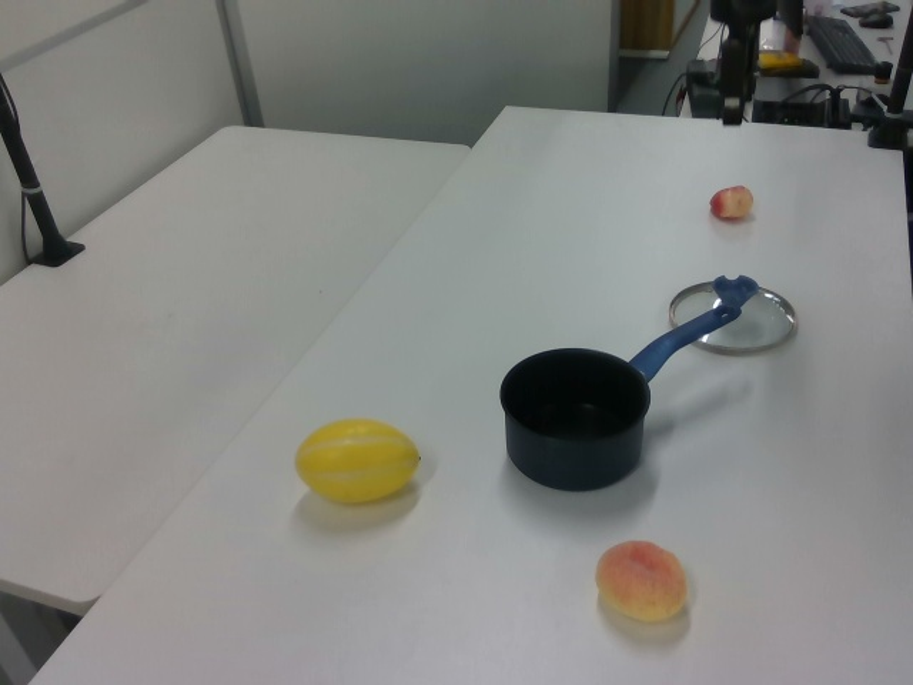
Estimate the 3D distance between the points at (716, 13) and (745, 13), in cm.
3.4
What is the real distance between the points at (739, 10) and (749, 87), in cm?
13.9
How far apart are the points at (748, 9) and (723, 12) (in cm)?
2.7
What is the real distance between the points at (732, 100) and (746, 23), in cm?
8.5
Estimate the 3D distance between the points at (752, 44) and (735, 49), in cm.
4.9
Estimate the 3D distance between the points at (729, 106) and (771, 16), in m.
0.105
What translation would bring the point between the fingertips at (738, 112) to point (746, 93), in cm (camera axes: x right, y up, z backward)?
1.9, 3.1, -2.7
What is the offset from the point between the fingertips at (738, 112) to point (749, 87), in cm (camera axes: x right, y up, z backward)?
2.1, 3.6, -2.2
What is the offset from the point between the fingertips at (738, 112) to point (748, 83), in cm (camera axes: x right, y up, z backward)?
1.9, 4.1, -1.9
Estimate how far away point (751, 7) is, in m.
0.975
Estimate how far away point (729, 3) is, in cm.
98.1
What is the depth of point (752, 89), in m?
1.097
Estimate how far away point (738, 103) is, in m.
1.016
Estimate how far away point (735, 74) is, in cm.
101.7
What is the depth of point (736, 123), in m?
1.036
